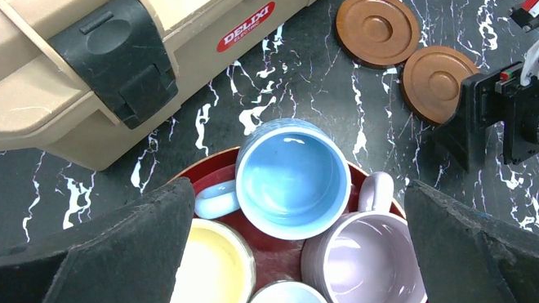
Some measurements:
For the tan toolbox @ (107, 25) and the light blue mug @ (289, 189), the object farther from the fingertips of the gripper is the light blue mug.
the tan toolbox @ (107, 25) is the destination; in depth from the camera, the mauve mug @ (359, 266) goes closer
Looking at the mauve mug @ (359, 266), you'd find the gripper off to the left in this shot.
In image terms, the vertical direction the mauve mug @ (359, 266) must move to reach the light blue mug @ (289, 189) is up.
